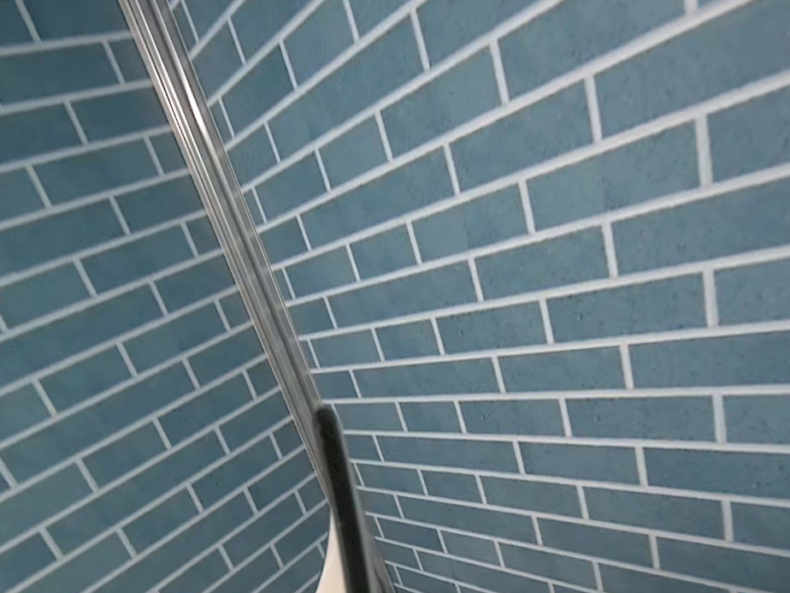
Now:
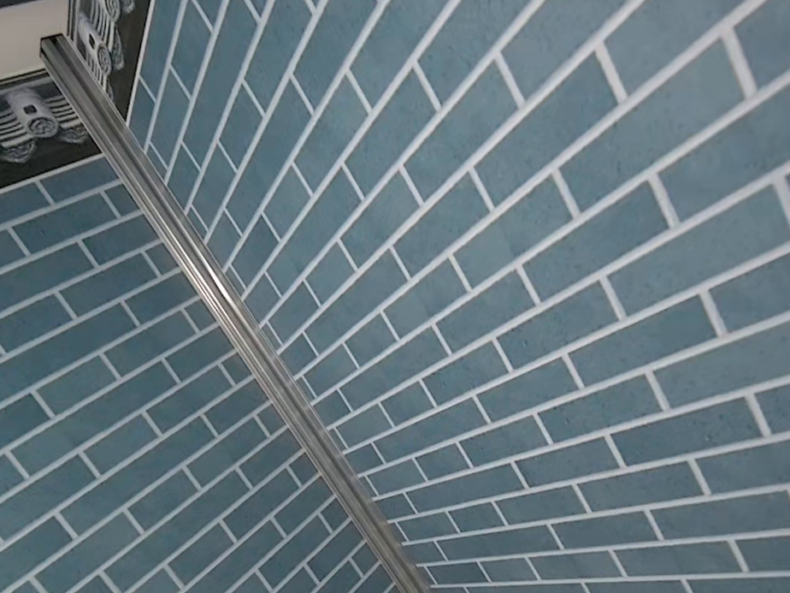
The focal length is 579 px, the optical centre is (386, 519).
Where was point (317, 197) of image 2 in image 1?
[363, 46]
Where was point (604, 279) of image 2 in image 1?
[709, 273]
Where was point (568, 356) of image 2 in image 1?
[628, 348]
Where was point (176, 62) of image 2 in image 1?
out of view
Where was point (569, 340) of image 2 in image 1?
[636, 330]
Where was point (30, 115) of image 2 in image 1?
out of view
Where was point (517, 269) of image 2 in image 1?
[603, 226]
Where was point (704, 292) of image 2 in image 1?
out of view
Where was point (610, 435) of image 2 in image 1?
[641, 448]
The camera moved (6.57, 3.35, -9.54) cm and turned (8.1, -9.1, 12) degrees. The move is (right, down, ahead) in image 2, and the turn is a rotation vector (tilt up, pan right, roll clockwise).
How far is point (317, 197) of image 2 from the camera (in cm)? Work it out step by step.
Same point in image 1: (363, 46)
Lens distortion: small, but non-square pixels can throw off triangulation
Depth ~ 61.8 cm
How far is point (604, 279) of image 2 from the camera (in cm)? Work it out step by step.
Same point in image 1: (709, 273)
Lens distortion: small, but non-square pixels can throw off triangulation
Depth ~ 46.0 cm
